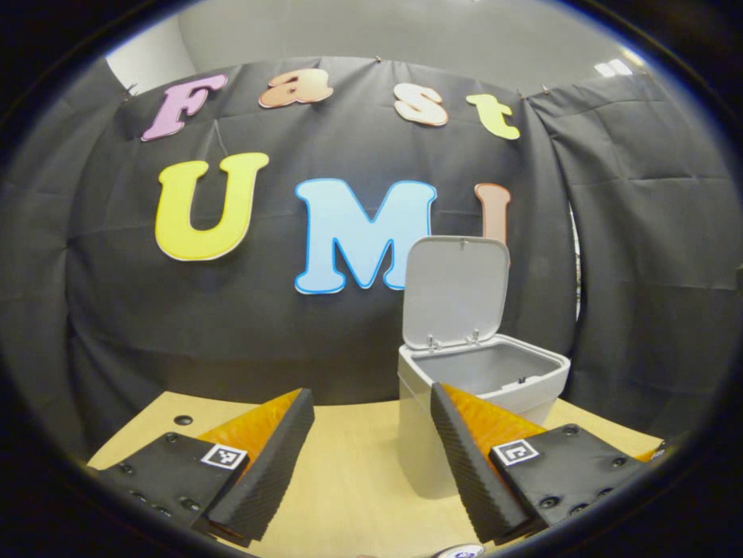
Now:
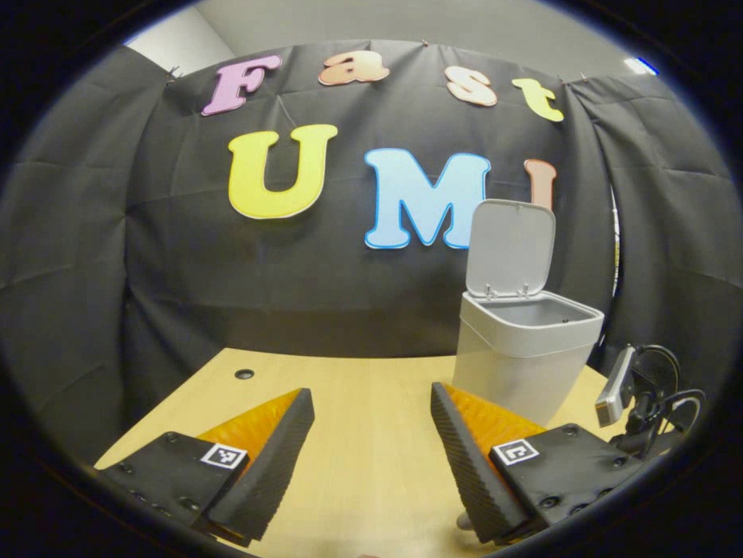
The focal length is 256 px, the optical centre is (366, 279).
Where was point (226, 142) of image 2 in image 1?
[158, 172]
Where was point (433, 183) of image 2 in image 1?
[371, 217]
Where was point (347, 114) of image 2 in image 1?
[283, 140]
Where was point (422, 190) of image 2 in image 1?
[358, 225]
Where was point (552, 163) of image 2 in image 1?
[505, 187]
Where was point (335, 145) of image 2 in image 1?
[266, 176]
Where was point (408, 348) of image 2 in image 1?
[352, 395]
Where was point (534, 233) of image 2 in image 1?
[483, 271]
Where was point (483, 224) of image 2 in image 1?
[423, 266]
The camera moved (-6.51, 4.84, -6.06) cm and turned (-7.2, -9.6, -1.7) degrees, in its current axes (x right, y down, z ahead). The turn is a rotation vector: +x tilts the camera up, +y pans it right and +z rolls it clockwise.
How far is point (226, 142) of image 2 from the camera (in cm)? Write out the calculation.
In image 1: (158, 172)
Lens distortion: too large to triangulate
Estimated depth: about 58.6 cm
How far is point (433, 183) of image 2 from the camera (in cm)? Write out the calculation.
In image 1: (371, 217)
Lens distortion: too large to triangulate
Estimated depth: about 65.5 cm
